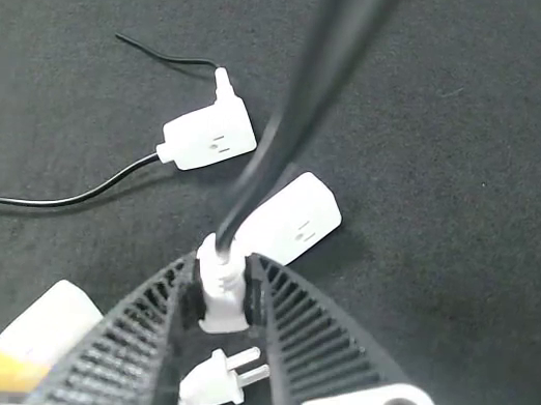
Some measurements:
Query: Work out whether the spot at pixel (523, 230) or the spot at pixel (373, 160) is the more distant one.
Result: The spot at pixel (373, 160).
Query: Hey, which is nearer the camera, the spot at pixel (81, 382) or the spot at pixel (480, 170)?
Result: The spot at pixel (81, 382).
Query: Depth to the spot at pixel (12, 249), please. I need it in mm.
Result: 264 mm.
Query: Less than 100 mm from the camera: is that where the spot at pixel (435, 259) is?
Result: No.
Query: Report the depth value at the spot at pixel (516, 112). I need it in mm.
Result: 248 mm.
